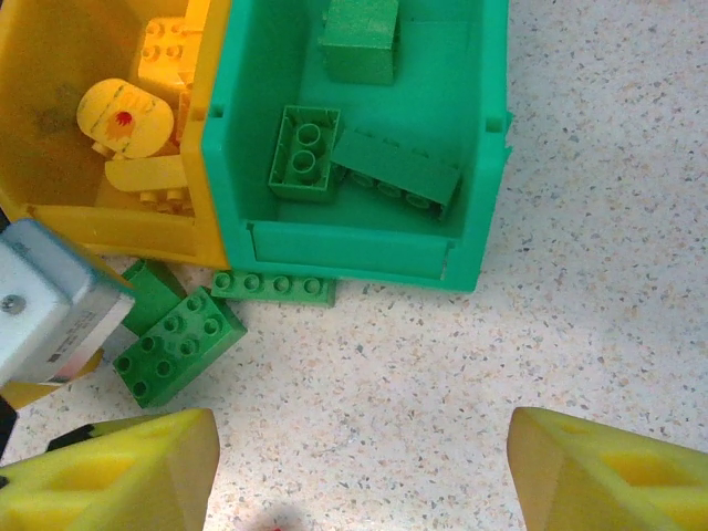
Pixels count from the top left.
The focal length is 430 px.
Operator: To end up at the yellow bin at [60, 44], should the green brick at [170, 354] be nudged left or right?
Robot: left
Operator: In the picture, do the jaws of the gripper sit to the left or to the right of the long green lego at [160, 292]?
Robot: right
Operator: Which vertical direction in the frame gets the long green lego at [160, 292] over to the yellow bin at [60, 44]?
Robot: up
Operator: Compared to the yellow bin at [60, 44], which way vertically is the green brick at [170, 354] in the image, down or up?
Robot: down
